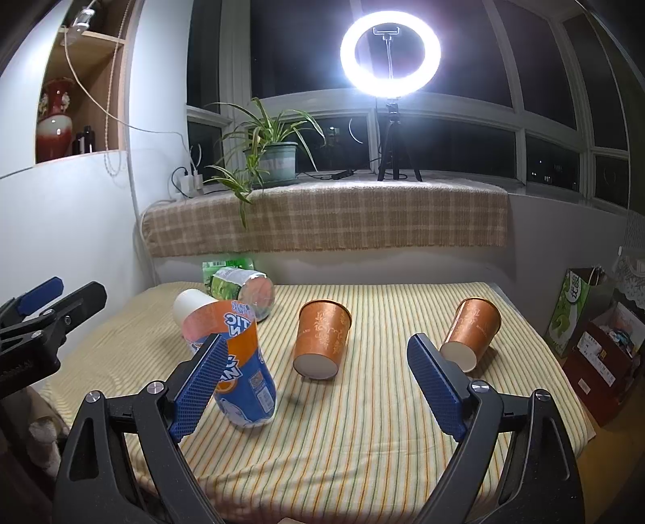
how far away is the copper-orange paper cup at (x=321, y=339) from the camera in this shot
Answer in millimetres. around 269mm
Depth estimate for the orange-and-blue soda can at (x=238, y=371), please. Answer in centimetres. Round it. around 18cm
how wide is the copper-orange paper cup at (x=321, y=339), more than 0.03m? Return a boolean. true
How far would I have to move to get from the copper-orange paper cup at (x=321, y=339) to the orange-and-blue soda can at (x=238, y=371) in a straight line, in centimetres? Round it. around 11cm
